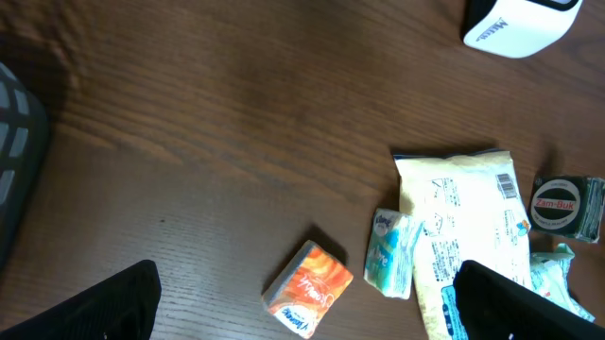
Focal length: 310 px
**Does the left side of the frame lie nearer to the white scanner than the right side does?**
No

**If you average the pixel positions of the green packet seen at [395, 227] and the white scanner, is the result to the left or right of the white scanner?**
Left

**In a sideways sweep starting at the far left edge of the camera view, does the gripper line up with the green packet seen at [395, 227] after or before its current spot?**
After

